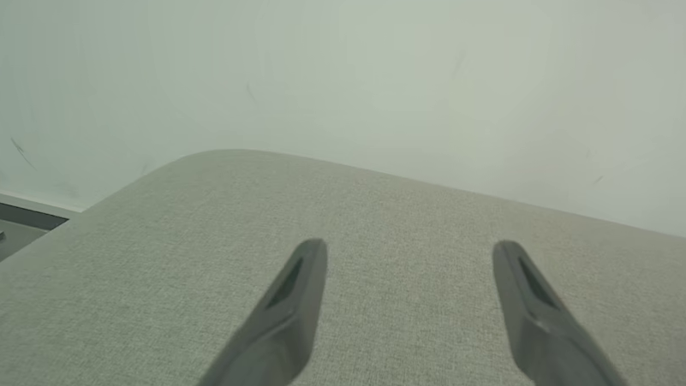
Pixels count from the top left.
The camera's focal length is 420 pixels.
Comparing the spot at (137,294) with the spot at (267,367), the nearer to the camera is the spot at (267,367).
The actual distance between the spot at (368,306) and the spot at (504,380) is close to 10cm.
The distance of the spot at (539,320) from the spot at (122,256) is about 32cm.
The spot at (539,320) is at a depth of 8cm.
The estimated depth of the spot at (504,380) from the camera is 23cm.
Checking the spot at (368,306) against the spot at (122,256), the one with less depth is the spot at (368,306).
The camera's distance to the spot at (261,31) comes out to 65cm.
